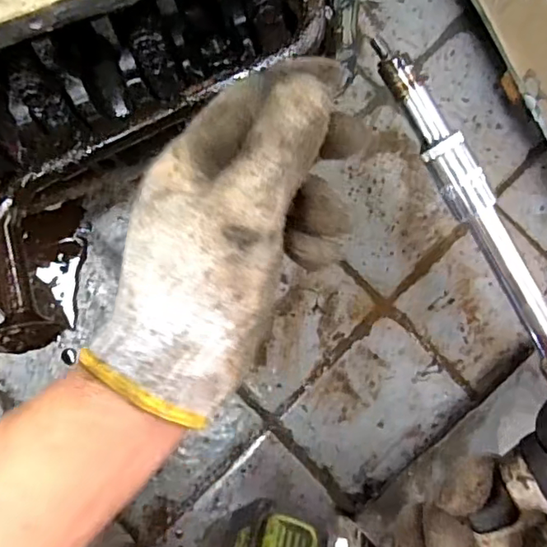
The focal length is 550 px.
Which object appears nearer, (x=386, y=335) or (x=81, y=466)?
(x=81, y=466)

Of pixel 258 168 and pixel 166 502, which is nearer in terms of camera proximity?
pixel 258 168

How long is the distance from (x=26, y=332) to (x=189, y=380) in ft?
0.505

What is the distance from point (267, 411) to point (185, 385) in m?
0.318

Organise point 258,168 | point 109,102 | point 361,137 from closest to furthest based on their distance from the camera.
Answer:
point 258,168 → point 361,137 → point 109,102

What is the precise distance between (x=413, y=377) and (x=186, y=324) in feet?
1.190

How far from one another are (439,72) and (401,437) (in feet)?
1.220

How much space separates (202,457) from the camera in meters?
0.528

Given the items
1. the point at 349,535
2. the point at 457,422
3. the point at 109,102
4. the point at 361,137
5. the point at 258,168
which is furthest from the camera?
the point at 457,422

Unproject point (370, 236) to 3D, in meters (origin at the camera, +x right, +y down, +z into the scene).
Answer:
(0.098, -0.037, 0.540)

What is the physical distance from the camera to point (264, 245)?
221mm

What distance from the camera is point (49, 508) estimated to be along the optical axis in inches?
8.80

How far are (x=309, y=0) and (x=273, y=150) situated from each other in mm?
150

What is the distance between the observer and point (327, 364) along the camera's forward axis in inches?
20.92

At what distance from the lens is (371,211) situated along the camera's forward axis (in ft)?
1.783

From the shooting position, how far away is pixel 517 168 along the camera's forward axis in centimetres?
54.3

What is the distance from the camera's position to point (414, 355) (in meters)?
0.530

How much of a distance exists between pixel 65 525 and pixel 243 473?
310 millimetres

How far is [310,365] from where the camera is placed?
1.748ft

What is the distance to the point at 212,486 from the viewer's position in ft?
1.725

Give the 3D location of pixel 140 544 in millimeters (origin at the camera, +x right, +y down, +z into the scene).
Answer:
(-117, 241, 520)

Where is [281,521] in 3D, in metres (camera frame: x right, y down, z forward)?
(0.006, 0.144, 0.331)

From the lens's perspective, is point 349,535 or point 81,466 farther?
point 349,535
